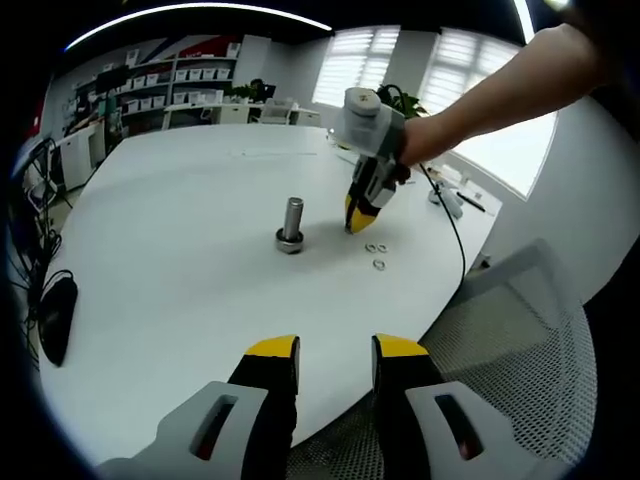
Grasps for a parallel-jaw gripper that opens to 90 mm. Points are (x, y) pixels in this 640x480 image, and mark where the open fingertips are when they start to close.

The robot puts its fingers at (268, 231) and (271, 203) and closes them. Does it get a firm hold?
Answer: No

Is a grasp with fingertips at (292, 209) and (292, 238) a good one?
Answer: Yes

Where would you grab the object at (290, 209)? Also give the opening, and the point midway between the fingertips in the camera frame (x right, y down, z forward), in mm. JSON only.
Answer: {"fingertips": [[273, 221], [309, 223]], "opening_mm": 44, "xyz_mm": [-50, -25, 253]}

